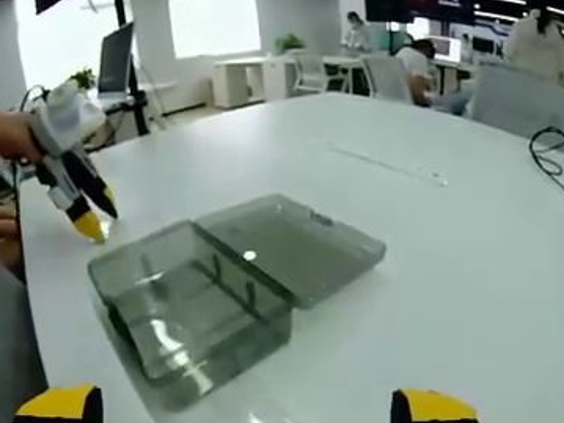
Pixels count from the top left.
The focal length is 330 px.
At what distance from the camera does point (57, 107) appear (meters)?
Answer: Its depth is about 0.286m.
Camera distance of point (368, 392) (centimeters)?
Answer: Somewhere near 20.0cm.
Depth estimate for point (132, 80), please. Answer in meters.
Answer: Looks like 0.948m.
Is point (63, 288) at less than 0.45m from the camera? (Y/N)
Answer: Y.
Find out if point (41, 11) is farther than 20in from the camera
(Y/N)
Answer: Y.
